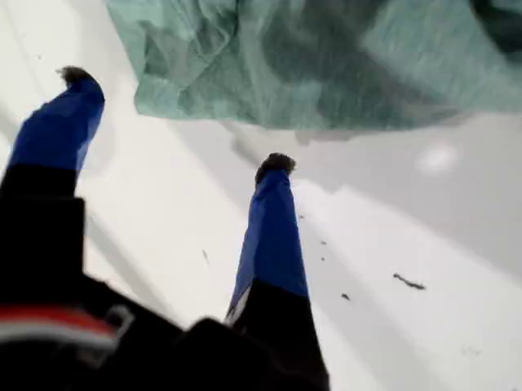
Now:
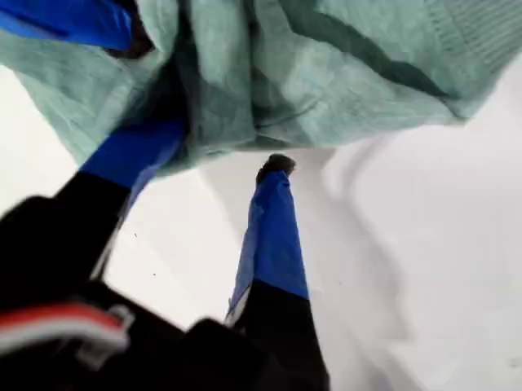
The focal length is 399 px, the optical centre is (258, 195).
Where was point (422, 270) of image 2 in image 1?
out of view
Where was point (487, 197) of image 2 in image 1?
out of view
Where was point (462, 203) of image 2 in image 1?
out of view
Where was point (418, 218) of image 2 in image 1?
out of view
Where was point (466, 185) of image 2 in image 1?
out of view
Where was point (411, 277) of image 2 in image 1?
out of view
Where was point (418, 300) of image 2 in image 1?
out of view
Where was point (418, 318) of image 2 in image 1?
out of view
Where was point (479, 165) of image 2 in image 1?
out of view
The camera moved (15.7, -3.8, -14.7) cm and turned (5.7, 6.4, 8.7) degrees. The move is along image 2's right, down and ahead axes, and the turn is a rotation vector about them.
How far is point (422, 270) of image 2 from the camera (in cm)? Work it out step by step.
In image 1: out of view, so can't triangulate
Depth ~ 18.3 cm
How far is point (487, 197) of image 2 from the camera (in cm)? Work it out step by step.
In image 1: out of view, so can't triangulate
Depth ~ 15.3 cm
